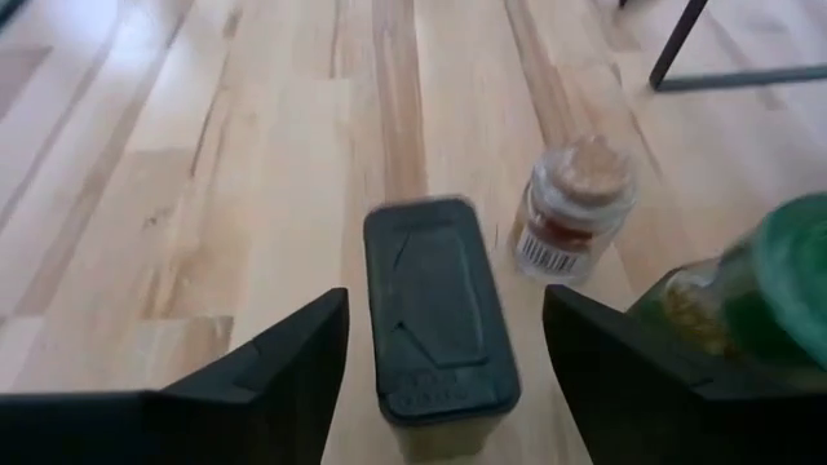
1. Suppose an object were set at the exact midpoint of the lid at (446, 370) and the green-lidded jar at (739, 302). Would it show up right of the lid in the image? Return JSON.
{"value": "yes"}
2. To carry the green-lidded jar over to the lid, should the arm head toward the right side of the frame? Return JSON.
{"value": "no"}
